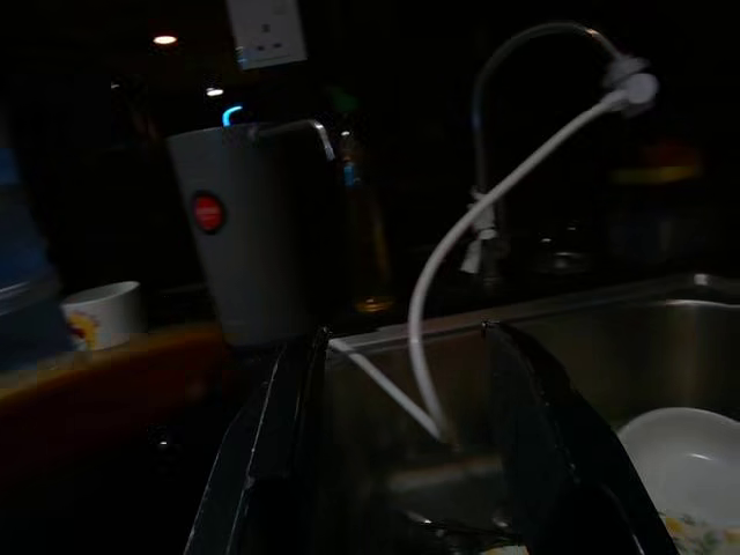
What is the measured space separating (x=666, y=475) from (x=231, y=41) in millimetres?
701

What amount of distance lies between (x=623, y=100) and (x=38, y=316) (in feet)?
2.166

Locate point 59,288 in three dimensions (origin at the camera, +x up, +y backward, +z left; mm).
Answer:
(-25, -542, 357)

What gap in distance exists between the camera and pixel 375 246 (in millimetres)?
578

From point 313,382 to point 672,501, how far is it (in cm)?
54.6

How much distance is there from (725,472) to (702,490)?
30 millimetres

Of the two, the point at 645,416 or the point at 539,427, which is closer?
the point at 539,427

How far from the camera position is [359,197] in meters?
0.557

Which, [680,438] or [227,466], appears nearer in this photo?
[227,466]

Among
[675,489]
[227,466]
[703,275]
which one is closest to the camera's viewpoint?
[227,466]

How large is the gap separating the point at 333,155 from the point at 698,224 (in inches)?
20.07

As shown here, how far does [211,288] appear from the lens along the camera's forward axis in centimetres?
54.0

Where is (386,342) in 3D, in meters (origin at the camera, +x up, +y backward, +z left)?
(-0.090, -0.560, -0.022)

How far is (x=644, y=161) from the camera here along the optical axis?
604 mm

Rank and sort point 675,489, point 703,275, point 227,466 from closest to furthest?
point 227,466
point 675,489
point 703,275

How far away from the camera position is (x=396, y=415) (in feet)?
1.828

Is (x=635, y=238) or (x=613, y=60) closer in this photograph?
(x=613, y=60)

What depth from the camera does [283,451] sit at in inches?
2.69

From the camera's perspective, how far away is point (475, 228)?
58.5 centimetres

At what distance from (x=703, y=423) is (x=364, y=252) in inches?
16.49

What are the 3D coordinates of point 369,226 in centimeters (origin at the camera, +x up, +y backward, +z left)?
(5.0, -56.8, -0.1)

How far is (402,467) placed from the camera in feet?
1.886

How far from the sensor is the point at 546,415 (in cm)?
7.4
